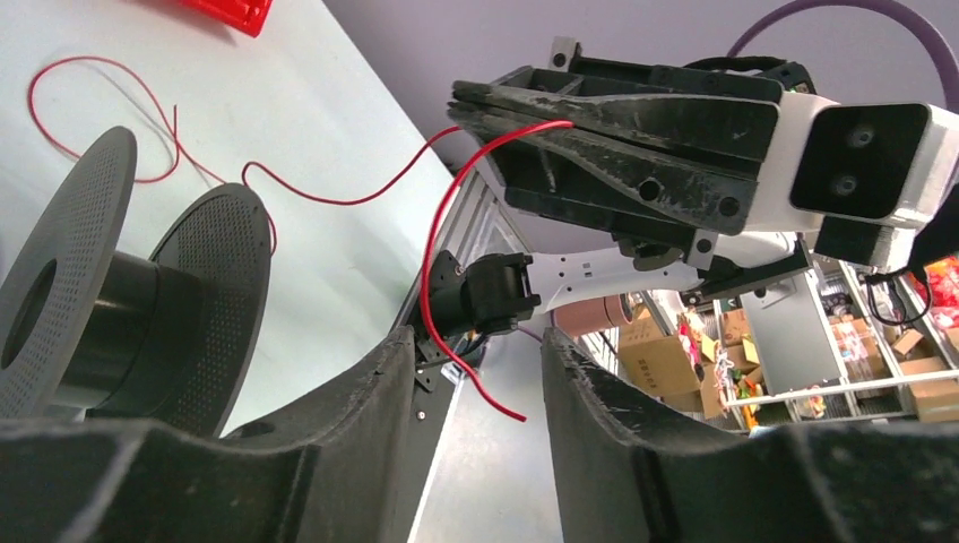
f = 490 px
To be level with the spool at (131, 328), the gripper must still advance 3.9 cm.
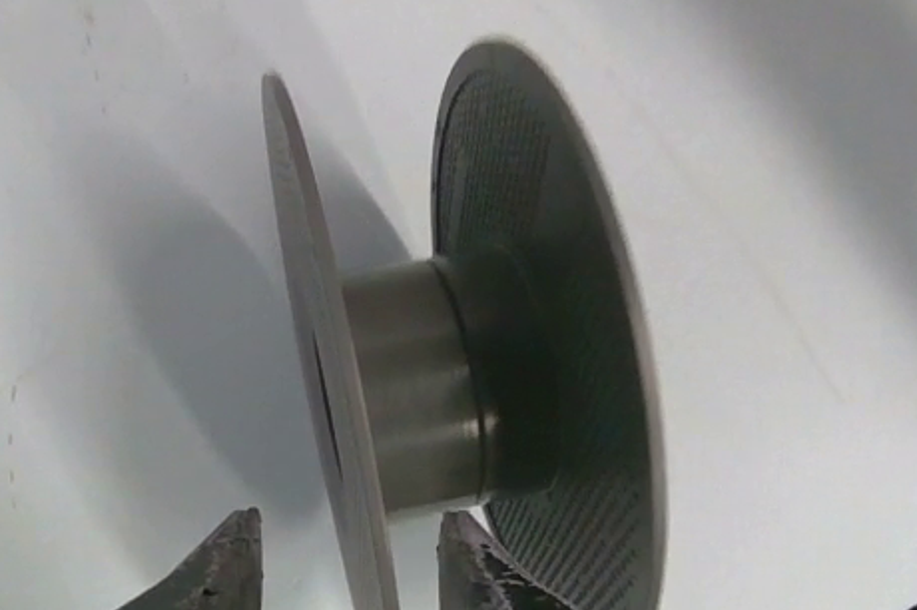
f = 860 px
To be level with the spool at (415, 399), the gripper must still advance 7.3 cm.
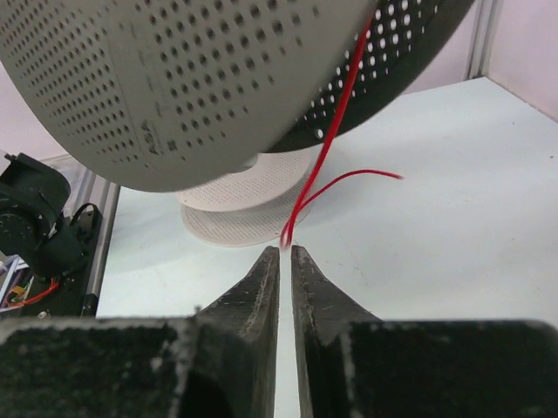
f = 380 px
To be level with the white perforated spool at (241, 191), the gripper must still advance 22.9 cm.
